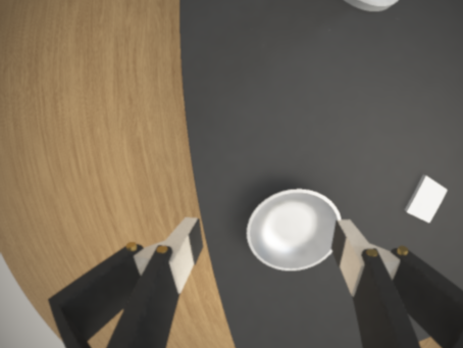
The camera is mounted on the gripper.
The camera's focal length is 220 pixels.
For the fingertips to be even with the tile, the arm must advance 0.131 meters.
Relative to where the gripper currently aims, point (406, 111) lies 0.161 meters to the right and 0.070 meters up.
Distance from the claw tips to the bowl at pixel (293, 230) is estimated at 0.154 meters.
The left/right displacement of the tile relative to the tool tip is 0.212 meters to the right.
Point (406, 111) lies ahead of the gripper tips, along the gripper axis, by 0.137 meters.
